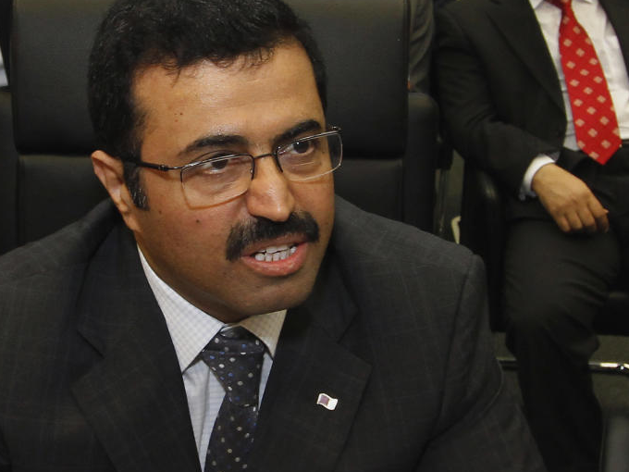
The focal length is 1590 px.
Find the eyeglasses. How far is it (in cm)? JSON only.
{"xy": [243, 167], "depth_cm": 109.8}
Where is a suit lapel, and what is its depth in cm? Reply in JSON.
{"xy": [147, 417], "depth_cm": 111.1}
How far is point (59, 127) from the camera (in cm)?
125.7
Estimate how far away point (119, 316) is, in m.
1.138
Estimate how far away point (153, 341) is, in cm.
112.6
